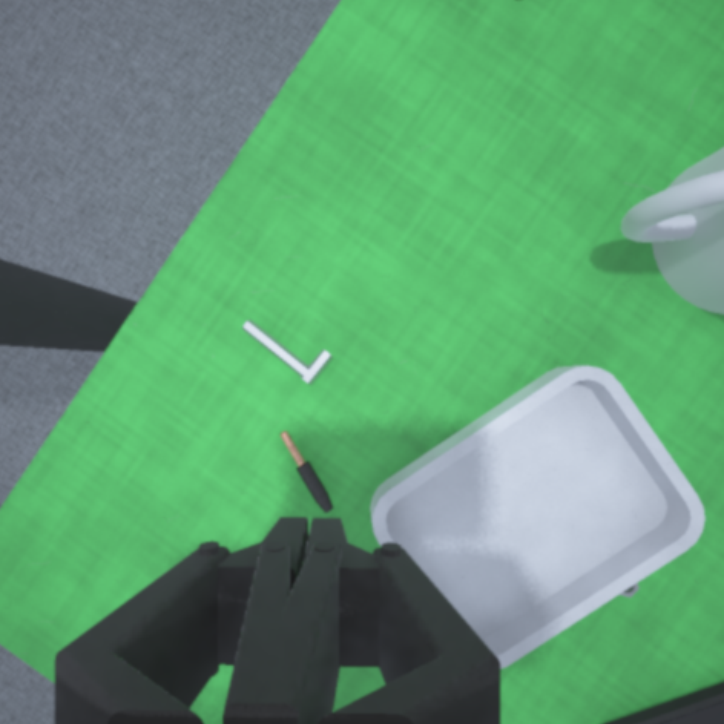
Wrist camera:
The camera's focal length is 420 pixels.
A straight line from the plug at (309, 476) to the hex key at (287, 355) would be fifty-seven millimetres long.
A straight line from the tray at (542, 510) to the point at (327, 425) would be one hundred seven millimetres long.
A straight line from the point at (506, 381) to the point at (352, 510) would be ninety-six millimetres long.
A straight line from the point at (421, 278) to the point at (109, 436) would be one hundred sixty-nine millimetres long.
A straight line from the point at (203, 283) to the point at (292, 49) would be eight hundred fifty-two millimetres long.
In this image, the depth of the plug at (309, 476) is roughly one hundred ninety millimetres.
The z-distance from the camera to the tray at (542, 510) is one hundred ninety-eight millimetres.
